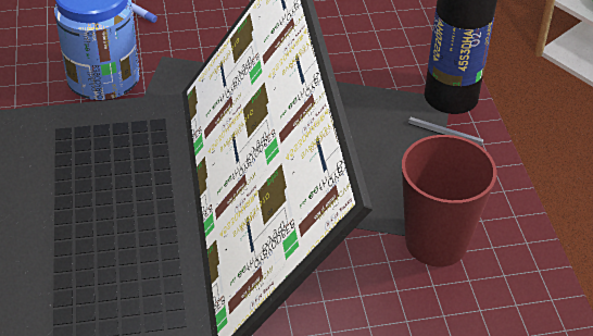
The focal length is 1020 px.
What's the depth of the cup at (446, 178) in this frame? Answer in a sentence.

The cup at (446, 178) lies at roughly 95.4 centimeters from the camera.

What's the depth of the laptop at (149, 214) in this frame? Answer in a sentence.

The laptop at (149, 214) lies at roughly 97.3 centimeters from the camera.

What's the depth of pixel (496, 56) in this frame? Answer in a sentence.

Pixel (496, 56) lies at roughly 246.6 centimeters from the camera.

